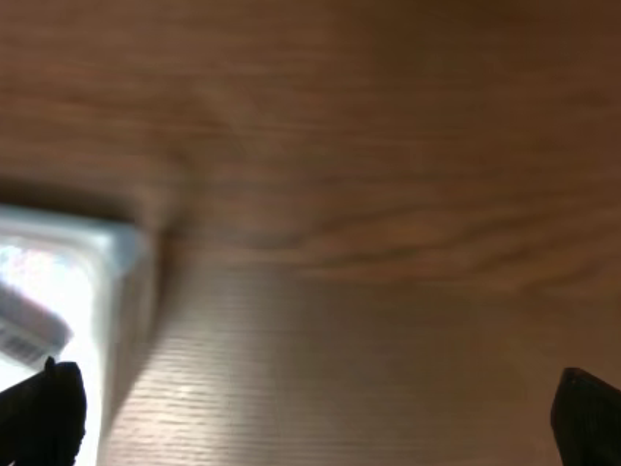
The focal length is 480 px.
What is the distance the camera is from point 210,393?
0.30 meters

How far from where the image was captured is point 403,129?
276mm

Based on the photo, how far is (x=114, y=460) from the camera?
306 mm

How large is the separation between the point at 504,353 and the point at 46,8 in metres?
0.34

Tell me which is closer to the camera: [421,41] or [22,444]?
[22,444]

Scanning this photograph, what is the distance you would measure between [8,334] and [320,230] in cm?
17.3

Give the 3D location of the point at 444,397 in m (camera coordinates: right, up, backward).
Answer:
(0.088, -0.107, -0.308)

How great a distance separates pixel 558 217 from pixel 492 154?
0.192 feet

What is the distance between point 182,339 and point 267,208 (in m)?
0.10

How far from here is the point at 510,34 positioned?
26.8cm

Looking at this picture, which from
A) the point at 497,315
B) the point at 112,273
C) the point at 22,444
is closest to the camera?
the point at 22,444

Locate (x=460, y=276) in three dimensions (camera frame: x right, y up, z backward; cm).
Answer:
(9.3, -2.7, -29.3)

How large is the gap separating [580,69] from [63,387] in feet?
0.99

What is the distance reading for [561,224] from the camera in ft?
0.95

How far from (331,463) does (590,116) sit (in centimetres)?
27.2

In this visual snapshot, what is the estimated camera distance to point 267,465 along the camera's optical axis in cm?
31.2

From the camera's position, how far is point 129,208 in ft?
0.91

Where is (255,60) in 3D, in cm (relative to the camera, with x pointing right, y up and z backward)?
(-3.1, 9.6, -26.5)

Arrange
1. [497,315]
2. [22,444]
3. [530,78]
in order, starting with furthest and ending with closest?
[497,315], [530,78], [22,444]

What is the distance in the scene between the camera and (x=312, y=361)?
0.30 m

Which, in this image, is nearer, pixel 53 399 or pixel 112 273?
pixel 53 399

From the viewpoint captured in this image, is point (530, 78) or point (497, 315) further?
point (497, 315)

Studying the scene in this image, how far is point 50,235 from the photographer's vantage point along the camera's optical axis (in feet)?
0.82
